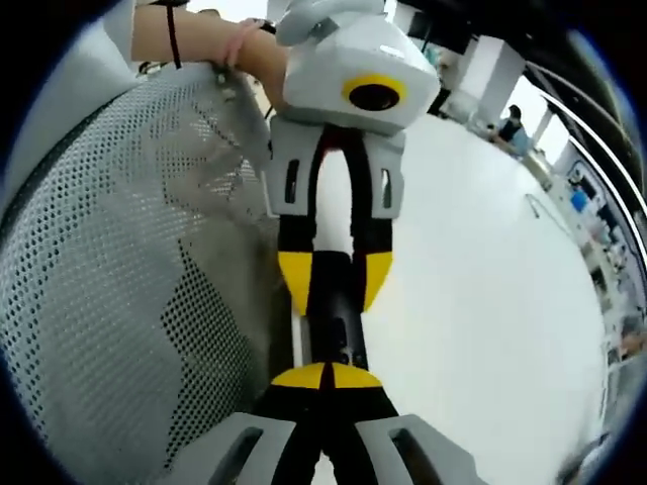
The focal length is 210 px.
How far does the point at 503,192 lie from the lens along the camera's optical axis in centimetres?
35.9

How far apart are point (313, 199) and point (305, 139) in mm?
38

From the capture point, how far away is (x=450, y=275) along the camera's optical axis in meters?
0.199

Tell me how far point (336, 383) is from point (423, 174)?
32.4 cm

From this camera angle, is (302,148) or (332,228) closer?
(302,148)

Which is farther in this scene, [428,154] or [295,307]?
[428,154]

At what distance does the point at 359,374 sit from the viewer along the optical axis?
9.0 centimetres

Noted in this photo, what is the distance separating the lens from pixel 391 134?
0.389ft

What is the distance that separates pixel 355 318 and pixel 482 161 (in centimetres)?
59.8

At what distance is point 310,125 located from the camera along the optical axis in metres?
0.111

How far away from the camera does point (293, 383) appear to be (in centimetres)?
8.0

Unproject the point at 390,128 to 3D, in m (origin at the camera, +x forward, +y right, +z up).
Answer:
(0.108, 0.040, 0.078)

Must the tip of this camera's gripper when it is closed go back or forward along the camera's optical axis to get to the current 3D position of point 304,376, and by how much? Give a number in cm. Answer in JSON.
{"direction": "back", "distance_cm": 4.0}

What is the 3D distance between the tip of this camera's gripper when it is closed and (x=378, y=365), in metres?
0.043

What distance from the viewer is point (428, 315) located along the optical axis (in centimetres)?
17.2

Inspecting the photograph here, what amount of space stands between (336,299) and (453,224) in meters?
0.200

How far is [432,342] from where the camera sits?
0.521ft

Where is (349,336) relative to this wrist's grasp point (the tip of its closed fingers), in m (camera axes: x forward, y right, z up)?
(0.013, 0.006, 0.000)

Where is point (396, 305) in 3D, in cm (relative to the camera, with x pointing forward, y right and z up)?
(17.3, 6.2, -4.1)

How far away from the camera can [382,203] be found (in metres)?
0.134

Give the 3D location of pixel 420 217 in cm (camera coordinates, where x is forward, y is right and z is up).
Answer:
(23.7, 11.5, 4.8)

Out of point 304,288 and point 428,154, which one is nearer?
point 304,288

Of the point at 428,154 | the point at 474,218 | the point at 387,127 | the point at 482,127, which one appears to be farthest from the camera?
the point at 482,127

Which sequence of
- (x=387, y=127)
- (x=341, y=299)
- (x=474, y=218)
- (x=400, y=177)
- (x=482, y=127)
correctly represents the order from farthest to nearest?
(x=482, y=127)
(x=474, y=218)
(x=341, y=299)
(x=400, y=177)
(x=387, y=127)

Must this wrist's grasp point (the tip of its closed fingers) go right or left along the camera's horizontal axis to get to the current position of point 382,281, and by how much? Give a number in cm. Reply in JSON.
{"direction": "right", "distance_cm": 3.0}

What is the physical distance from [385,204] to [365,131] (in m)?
0.051

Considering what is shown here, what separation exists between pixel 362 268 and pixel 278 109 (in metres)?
0.117
